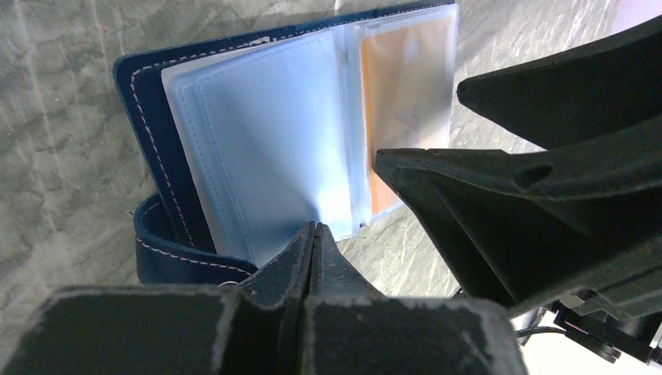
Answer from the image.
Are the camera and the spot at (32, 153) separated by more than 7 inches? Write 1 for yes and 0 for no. 0
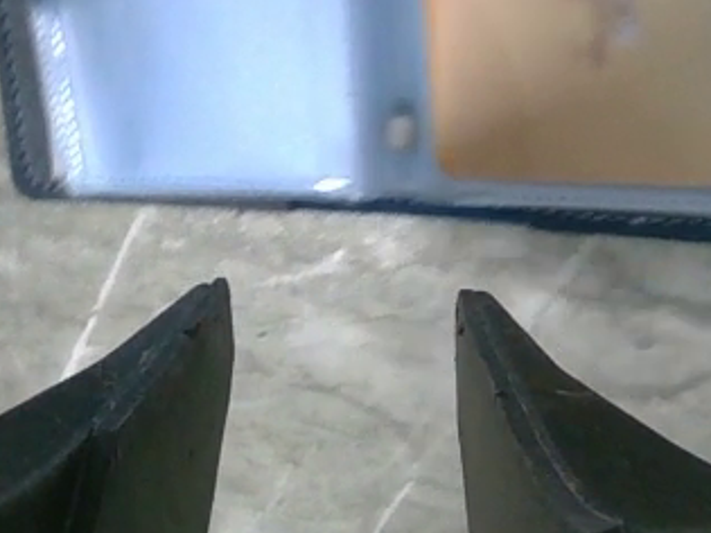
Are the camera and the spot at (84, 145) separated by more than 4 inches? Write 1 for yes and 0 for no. 1
